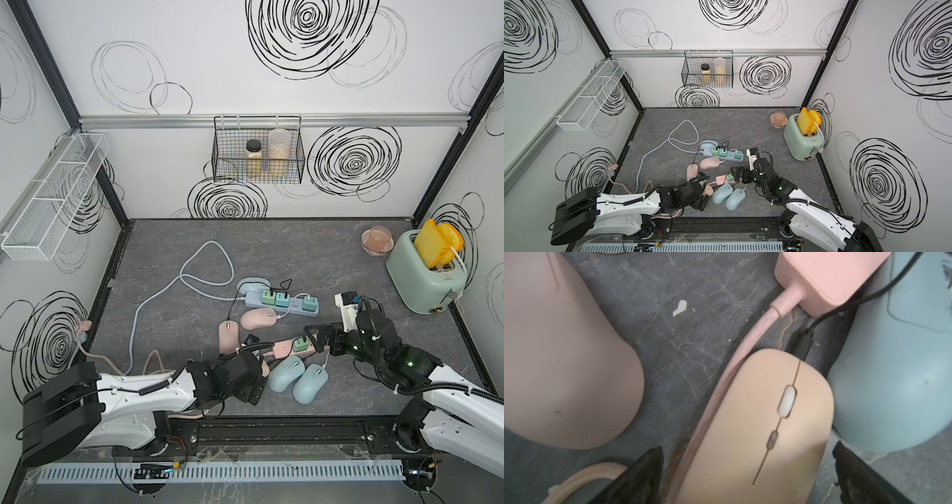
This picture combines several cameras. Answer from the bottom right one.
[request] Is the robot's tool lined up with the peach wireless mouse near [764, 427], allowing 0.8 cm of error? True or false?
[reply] false
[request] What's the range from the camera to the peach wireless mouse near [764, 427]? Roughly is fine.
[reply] About 9 cm.
